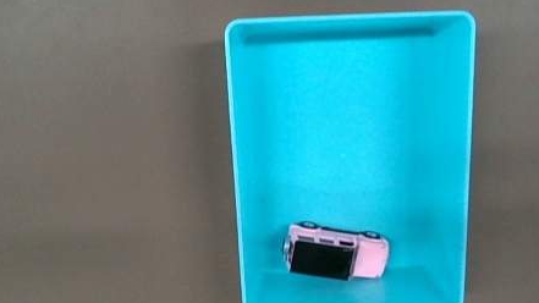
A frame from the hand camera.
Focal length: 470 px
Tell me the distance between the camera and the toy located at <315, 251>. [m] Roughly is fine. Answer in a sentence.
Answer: I'd estimate 0.52 meters.
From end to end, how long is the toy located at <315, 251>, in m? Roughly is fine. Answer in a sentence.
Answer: It's about 0.12 meters long.
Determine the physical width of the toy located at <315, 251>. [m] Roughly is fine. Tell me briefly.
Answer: Somewhere near 0.05 meters.
